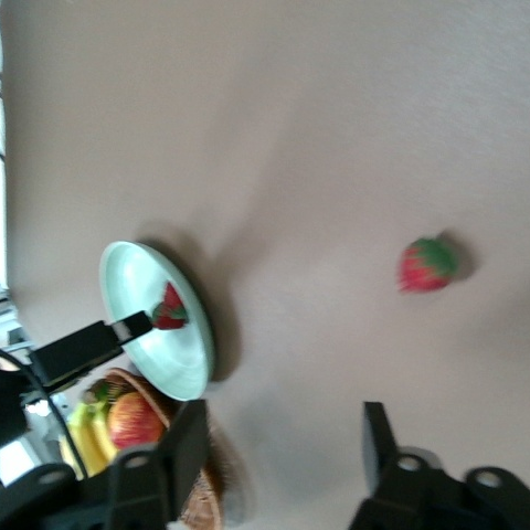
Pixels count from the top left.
Operator: Compared to the brown wicker basket seen at [203, 513], is the small red strawberry seen at [428, 264] more to the left or to the right in this photo?
Robot: Right.
Operator: From the viewpoint of the camera, is the red apple to the right or left of the small red strawberry seen at [428, 264]?
Robot: Left.
Operator: The brown wicker basket seen at [203, 513] stays put while the small red strawberry seen at [428, 264] is moved to it. Is that move closer to the camera or farther from the camera?
Robot: Farther.
Operator: vertically in the picture, does the red apple go down or up to reach the brown wicker basket seen at [203, 513]?
Robot: Down.
Operator: is the small red strawberry seen at [428, 264] more than 5 cm across
(yes/no)
Robot: No.
Operator: Which way in the image, up or down, should the robot move the small red strawberry seen at [428, 264] to put it at the brown wicker basket seen at [203, 513]?
Robot: Down.
Operator: In comparison to the small red strawberry seen at [428, 264], how is the red apple placed relative to the camera: farther or closer?
Robot: Farther.
